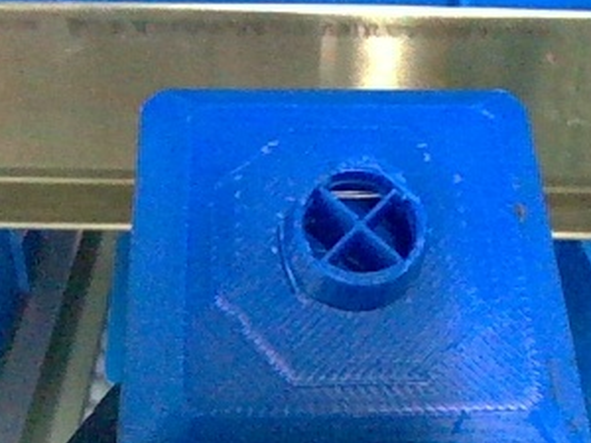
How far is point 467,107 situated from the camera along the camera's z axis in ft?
0.28

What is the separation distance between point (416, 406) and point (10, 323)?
0.85m

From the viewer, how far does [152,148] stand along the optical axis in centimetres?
7.9

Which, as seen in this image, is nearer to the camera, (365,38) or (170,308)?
(170,308)

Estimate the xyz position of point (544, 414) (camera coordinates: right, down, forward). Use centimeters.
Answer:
(2.2, 1.7, 7.2)

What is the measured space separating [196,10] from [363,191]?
0.20m

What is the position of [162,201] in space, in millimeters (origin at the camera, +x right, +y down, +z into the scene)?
(-13, -2, 75)

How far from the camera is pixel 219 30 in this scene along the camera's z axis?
0.26 meters

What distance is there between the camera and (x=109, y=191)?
0.30 metres

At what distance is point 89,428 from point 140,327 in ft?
0.05

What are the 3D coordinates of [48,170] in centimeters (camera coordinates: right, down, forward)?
(-9.3, -1.9, 29.7)

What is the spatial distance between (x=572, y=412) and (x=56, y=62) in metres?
0.23

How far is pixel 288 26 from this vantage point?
0.26 meters

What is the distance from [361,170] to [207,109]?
0.02 metres

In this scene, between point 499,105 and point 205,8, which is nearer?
point 499,105

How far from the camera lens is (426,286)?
0.244 feet

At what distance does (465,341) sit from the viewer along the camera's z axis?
0.07 meters

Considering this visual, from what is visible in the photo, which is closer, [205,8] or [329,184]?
[329,184]

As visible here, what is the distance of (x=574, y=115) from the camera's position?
0.29 meters

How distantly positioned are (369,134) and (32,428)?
776 millimetres

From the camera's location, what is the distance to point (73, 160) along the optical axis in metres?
0.29
